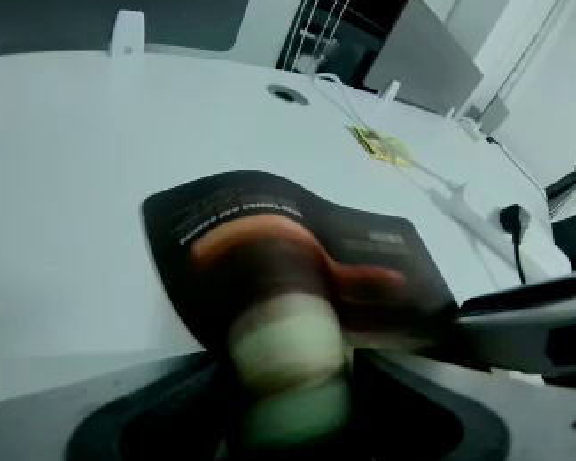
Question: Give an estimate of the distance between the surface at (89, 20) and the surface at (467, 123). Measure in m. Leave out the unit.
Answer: 1.362

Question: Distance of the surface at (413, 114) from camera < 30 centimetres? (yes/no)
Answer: No.

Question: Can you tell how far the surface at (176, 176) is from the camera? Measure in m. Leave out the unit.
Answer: 0.173

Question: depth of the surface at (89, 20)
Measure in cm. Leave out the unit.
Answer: 21.5

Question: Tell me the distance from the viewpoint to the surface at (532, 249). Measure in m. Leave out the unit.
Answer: 0.269

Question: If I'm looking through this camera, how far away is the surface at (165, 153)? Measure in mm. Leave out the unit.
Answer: 183

